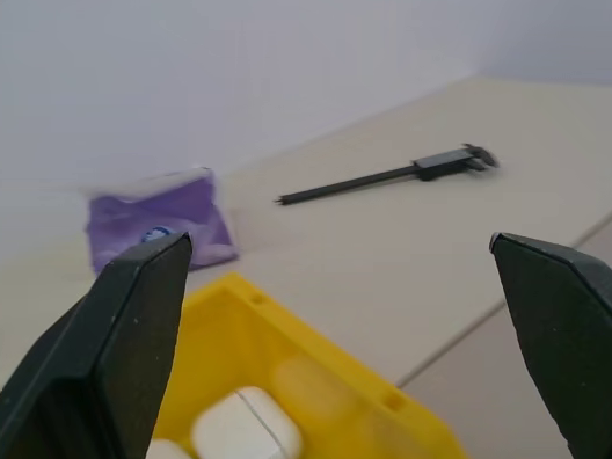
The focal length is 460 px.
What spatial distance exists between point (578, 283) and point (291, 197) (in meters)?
0.396

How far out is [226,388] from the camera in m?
0.235

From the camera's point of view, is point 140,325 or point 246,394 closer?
point 140,325

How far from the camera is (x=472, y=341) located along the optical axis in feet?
0.852

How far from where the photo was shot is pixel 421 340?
0.267 metres

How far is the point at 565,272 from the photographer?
76 millimetres

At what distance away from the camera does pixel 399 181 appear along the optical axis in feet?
1.528

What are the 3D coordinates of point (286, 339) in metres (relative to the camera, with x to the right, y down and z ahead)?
(-0.008, 0.047, 0.196)

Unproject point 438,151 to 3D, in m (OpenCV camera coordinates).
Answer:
(0.150, -0.089, 0.518)

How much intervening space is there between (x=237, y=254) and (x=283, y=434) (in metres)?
0.200

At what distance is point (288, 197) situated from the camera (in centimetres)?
46.4

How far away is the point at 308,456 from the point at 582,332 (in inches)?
6.74

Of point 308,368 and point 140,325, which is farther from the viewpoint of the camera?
point 308,368

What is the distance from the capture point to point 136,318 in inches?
2.69

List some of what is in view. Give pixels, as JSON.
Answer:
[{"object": "yellow bin", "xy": [312, 392]}]

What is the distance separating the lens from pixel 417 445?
14.1 centimetres

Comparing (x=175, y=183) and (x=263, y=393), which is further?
(x=175, y=183)
